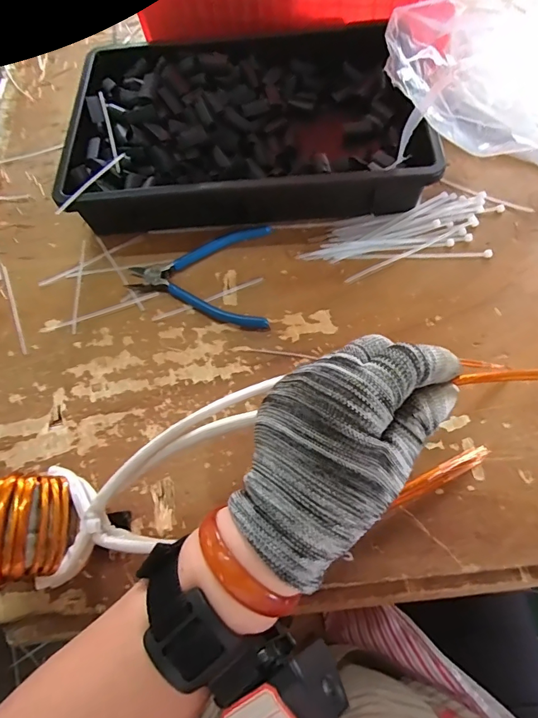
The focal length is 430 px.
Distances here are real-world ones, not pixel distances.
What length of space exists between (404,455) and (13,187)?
53.8 cm

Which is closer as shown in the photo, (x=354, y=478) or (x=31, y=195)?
(x=354, y=478)

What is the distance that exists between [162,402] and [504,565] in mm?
294

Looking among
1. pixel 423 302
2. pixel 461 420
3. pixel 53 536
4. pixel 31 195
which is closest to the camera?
pixel 53 536

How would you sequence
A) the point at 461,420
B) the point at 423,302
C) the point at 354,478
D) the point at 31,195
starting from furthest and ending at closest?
1. the point at 31,195
2. the point at 423,302
3. the point at 461,420
4. the point at 354,478

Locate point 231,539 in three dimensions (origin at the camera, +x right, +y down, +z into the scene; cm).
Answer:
(-1.7, 8.4, 20.0)

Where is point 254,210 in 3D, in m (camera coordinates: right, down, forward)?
(-0.015, -0.152, 0.440)

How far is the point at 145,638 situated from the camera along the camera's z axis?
0.639ft

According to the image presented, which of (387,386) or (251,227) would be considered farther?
(251,227)

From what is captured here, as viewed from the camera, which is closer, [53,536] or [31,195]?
[53,536]

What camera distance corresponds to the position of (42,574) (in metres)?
0.258

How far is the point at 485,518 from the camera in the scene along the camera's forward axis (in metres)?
0.322

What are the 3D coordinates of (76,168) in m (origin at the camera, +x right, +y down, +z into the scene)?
(-0.192, -0.190, 0.429)

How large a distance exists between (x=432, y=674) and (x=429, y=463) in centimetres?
19.9

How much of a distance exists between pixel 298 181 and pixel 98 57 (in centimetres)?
30.4

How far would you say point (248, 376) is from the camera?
384 millimetres

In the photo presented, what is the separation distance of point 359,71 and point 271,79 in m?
0.103

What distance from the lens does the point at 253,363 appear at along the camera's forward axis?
38.8 cm

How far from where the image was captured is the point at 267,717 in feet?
0.635

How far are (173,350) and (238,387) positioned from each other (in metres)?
0.073

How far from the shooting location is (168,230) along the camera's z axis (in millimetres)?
463

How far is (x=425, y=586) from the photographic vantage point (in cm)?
31.8

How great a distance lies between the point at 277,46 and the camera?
501 millimetres
